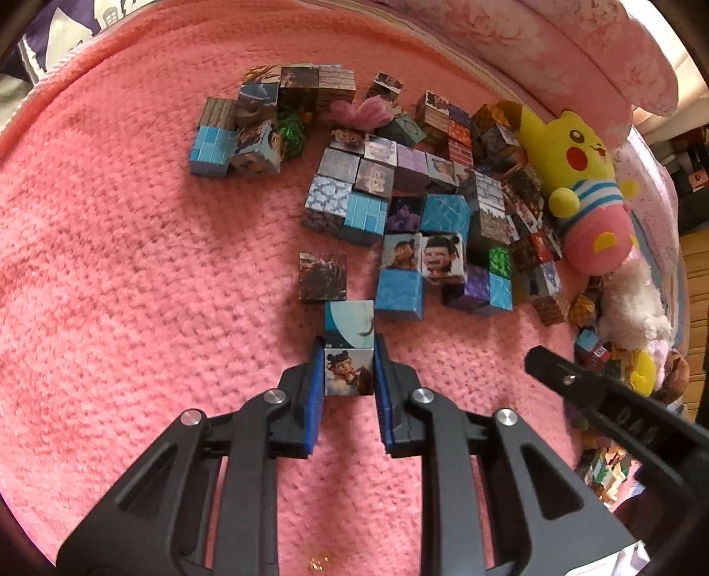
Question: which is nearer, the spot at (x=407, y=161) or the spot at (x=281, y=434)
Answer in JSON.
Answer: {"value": "spot at (x=281, y=434)"}

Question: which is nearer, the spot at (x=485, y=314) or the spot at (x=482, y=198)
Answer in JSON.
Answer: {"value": "spot at (x=482, y=198)"}

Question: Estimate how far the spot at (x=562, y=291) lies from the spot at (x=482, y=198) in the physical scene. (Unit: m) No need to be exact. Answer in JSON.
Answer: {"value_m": 0.11}

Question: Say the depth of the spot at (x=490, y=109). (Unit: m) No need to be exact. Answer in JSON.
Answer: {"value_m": 0.16}

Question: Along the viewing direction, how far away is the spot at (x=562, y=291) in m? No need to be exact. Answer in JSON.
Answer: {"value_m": 0.17}

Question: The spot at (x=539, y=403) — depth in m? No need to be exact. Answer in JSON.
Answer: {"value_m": 0.16}

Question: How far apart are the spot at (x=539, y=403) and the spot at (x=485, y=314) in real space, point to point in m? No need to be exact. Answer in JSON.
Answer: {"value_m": 0.10}

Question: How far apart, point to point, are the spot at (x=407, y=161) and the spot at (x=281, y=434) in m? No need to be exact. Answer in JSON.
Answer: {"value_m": 0.15}

